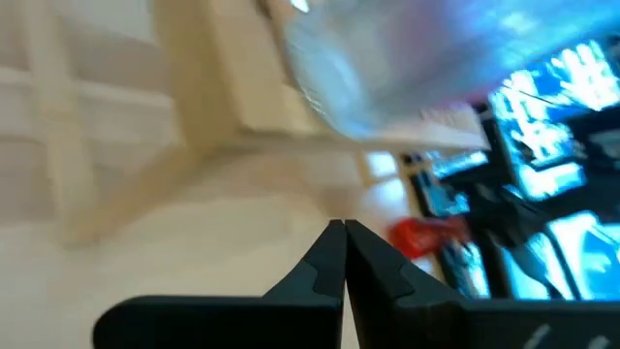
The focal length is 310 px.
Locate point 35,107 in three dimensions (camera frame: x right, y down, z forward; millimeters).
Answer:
(-167, -43, 187)

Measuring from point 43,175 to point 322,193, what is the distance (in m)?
0.27

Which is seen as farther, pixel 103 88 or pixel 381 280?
pixel 103 88

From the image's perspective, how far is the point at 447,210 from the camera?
640 millimetres

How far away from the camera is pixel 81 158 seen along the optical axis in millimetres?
197

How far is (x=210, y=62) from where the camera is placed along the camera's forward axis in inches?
3.25

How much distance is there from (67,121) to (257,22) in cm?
17.3

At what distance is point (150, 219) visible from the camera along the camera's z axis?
0.717 feet

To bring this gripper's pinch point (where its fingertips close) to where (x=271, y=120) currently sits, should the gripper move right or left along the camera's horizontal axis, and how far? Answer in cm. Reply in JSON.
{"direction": "left", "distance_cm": 2.1}

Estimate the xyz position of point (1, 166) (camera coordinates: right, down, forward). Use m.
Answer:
(-0.168, -0.006, 0.168)

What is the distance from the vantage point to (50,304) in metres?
0.16

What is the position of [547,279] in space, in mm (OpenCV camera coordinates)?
(755, 327, 996)

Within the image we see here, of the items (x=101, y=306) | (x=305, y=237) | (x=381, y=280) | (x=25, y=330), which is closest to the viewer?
(x=381, y=280)

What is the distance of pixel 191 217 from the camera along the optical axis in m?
0.24

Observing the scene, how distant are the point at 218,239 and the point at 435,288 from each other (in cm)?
22.0

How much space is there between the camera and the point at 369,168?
1.652 feet

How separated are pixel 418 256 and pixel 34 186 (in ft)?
1.49

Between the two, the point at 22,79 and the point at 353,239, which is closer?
the point at 353,239

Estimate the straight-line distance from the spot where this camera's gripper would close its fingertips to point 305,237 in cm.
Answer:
23.2

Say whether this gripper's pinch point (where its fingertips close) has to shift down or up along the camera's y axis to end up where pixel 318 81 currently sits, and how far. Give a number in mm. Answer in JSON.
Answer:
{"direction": "up", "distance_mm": 51}

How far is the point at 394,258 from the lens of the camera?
2.95 inches

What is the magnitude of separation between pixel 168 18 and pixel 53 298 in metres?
0.17

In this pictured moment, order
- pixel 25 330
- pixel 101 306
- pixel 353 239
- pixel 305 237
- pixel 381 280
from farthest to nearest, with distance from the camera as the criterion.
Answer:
1. pixel 305 237
2. pixel 101 306
3. pixel 25 330
4. pixel 353 239
5. pixel 381 280

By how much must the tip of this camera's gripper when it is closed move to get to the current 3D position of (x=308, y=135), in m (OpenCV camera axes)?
(-0.011, -0.033, -0.010)

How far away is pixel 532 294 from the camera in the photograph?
84.8 centimetres

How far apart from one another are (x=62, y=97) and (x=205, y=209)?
0.12m
